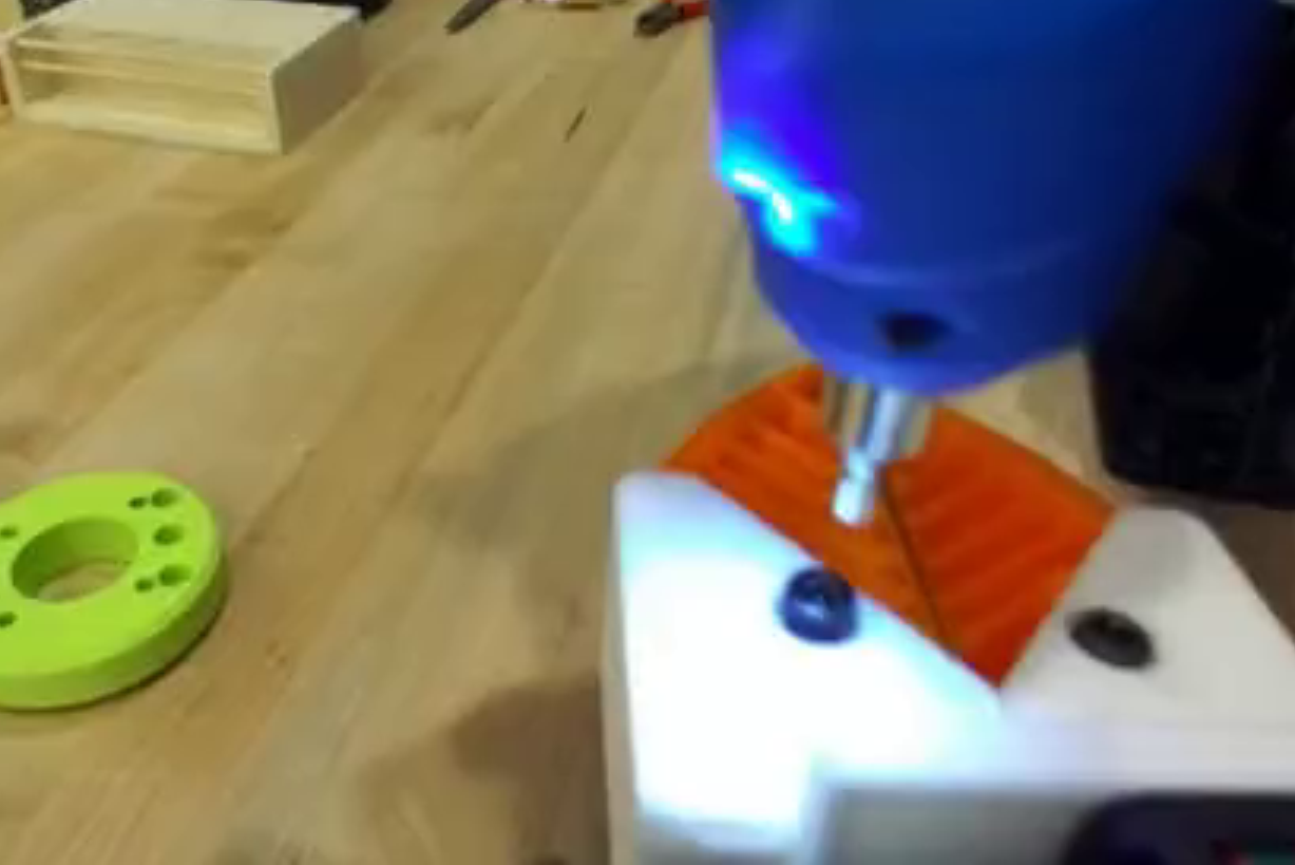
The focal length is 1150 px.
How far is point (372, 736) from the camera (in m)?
0.332
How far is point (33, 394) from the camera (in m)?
0.468
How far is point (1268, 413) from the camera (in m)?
0.445
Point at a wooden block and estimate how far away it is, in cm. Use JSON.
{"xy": [207, 71], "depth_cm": 65.4}
